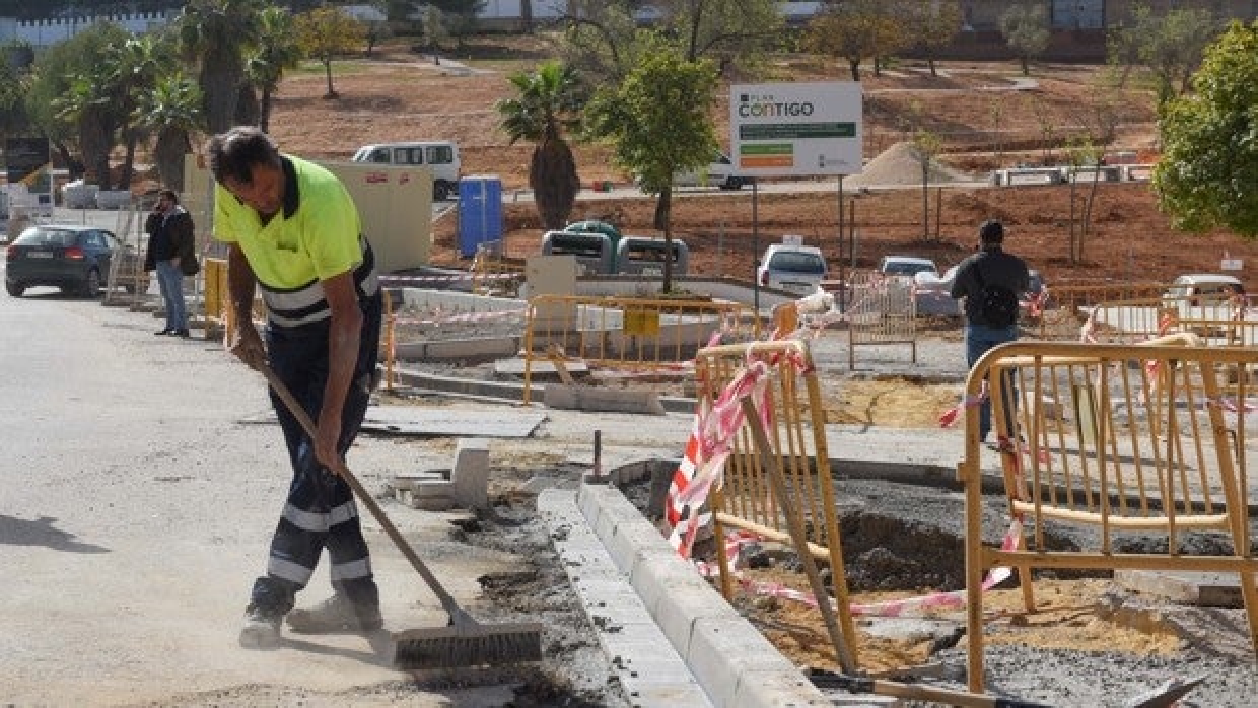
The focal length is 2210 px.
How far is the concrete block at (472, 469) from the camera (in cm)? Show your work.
Endpoints: (470, 438), (470, 509)
True size ≈ 36.3 cm
Apparent size = 509 - 438 = 71 px
Depth = focal length × true size / apparent size = 2210 × 36.3 / 71 = 1129.9 cm
